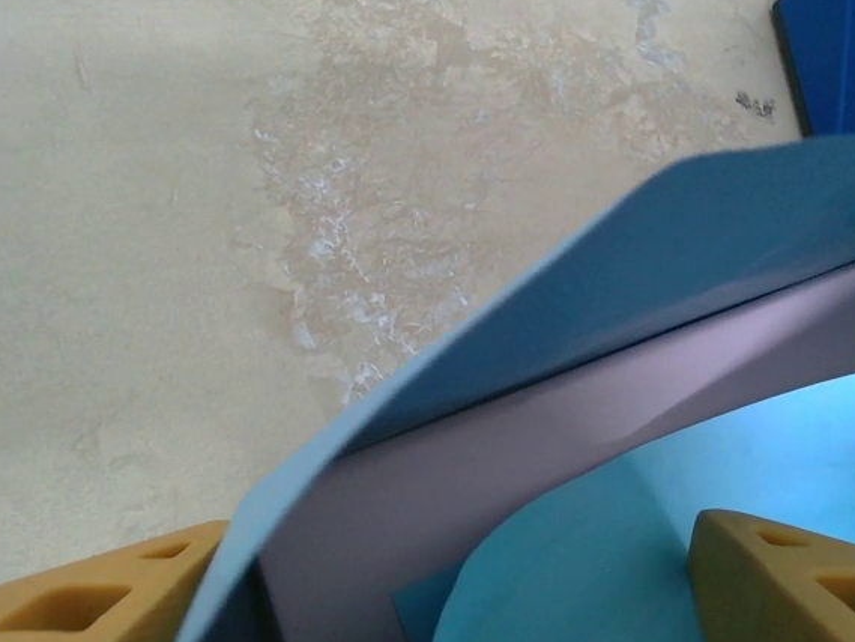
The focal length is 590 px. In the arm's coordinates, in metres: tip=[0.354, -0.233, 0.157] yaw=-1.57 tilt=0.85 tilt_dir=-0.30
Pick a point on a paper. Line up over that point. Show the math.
Paper: pixel (573, 602)
Spot straight below the gripper: (466, 542)
Gap right in the picture ≈ 0.013 m
Gap up in the picture ≈ -0.009 m
Picture right, in the arm's axes = (cos(yaw), sin(yaw)) = (cos(-1.57), sin(-1.57)) = (0.001, -1.000)
Picture up, in the arm's axes = (-sin(yaw), cos(yaw)) = (1.000, 0.001)
Move = gap right * picture right + gap up * picture up = 0.013 * (0.001, -1.000) + (-0.009) * (1.000, 0.001) = (-0.009, -0.013) m
New position = tip + move = (0.354, -0.233) + (-0.009, -0.013) = (0.345, -0.246) m
Length of the move = sqrt((-0.009)^2 + (-0.013)^2) = 0.016 m
Lined up before moving (within 0.02 m)? 0.016 < 0.02, so yes
